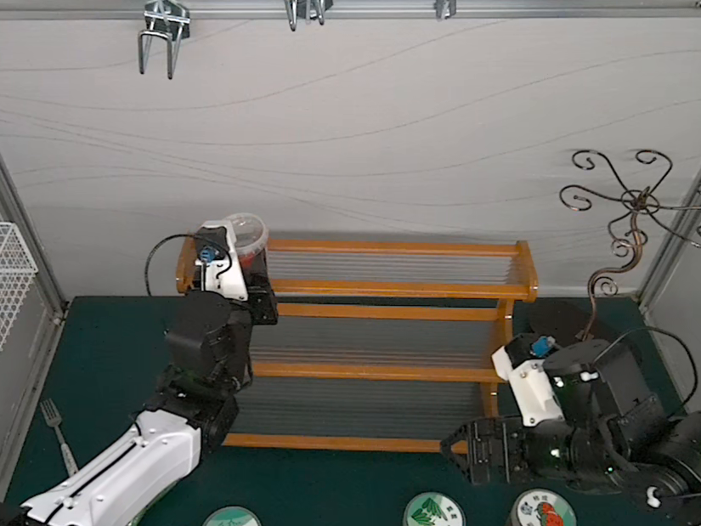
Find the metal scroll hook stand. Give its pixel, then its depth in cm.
(643, 207), 93.0 cm
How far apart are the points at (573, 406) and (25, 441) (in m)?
0.88
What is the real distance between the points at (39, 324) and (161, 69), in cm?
67.0
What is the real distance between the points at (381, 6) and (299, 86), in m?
0.17
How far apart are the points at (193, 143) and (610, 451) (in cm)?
81.8
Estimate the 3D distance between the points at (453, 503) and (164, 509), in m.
0.43
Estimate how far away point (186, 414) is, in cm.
63.0
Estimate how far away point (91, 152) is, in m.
1.03
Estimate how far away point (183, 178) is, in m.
1.09
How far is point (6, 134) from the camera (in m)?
1.00
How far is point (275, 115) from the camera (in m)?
0.96
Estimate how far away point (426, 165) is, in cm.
100.8
